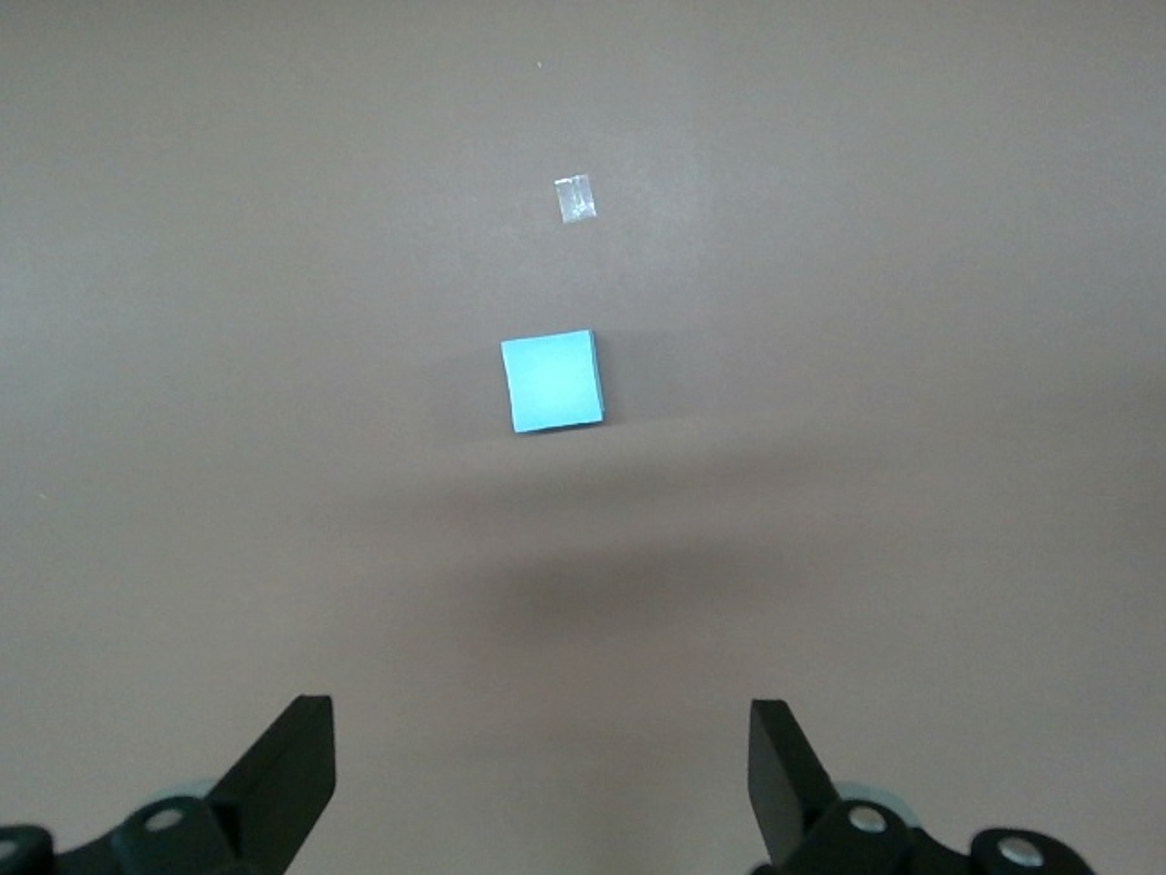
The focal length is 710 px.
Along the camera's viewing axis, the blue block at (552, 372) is 46 centimeters out.
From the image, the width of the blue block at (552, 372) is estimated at 6 centimeters.
